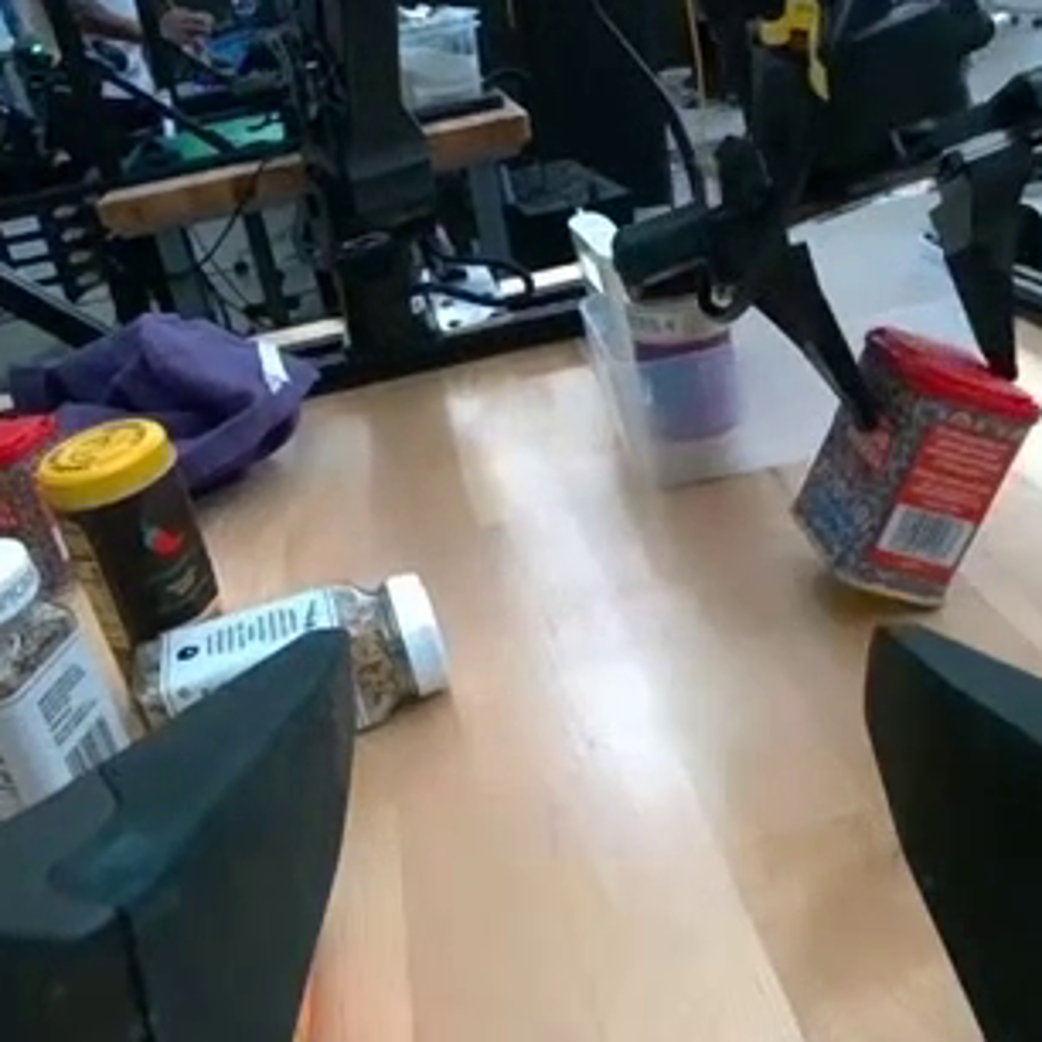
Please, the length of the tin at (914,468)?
95 mm

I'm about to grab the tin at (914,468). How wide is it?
65 mm

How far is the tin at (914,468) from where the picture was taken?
395 mm

